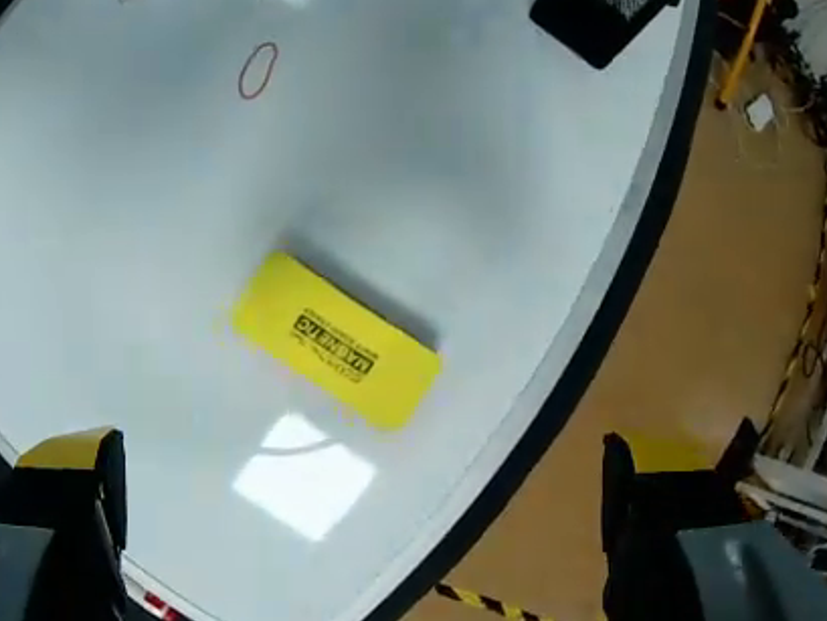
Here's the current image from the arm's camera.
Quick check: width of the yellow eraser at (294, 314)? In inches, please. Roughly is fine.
2in
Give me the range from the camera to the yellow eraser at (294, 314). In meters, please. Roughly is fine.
0.22m
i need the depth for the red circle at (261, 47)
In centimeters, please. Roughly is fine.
26cm
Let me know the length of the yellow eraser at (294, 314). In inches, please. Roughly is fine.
4in
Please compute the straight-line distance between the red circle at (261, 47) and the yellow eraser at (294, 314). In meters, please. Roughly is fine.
0.18m
